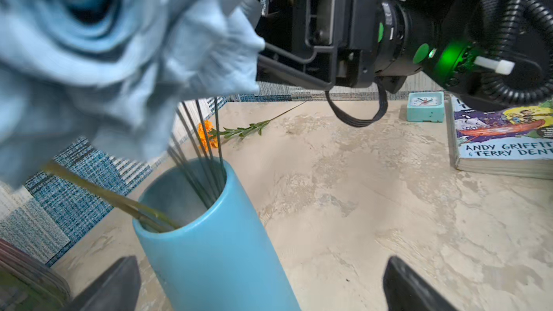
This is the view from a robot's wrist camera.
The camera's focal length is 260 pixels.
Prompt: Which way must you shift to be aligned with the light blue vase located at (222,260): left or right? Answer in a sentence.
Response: With the gripper as reference, the light blue vase located at (222,260) sits to the left.

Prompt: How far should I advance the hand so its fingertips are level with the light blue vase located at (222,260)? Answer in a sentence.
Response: The forward distance from the fingertips along the approach axis to the light blue vase located at (222,260) is 4.5 centimetres.

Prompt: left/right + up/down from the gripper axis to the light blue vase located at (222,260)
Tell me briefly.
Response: You'd move 2.0 centimetres left and 5.3 centimetres down.

